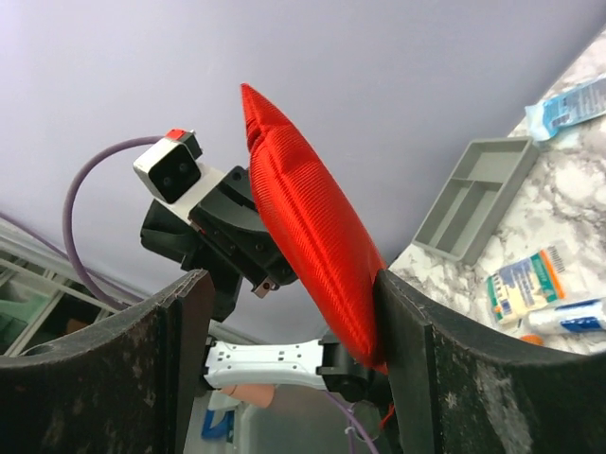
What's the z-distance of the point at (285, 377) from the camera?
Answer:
22.6 in.
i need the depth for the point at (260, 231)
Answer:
11.2 in.
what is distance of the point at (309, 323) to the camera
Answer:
36.2 in.
